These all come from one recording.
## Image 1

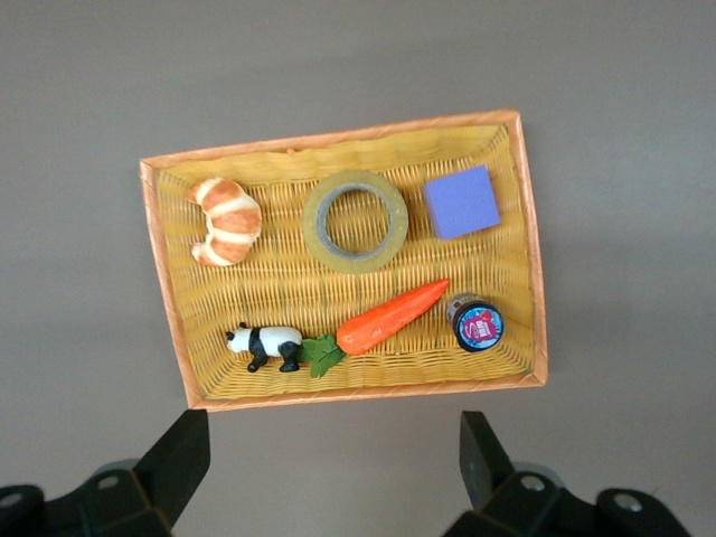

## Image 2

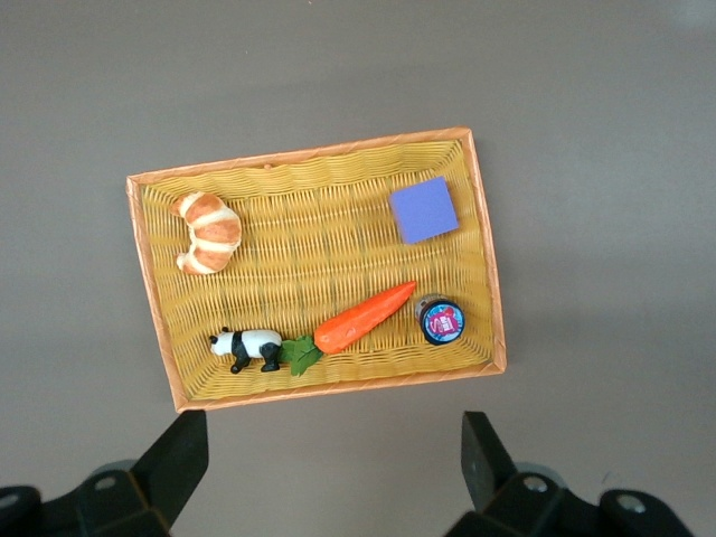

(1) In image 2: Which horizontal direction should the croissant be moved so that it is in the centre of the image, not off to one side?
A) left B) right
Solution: B)
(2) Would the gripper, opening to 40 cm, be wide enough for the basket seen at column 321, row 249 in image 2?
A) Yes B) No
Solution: A)
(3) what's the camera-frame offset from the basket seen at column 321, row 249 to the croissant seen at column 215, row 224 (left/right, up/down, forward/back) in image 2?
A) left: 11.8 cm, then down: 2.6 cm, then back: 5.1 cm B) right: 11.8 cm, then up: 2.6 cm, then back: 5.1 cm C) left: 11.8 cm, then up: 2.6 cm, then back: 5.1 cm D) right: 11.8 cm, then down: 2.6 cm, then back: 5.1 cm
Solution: C)
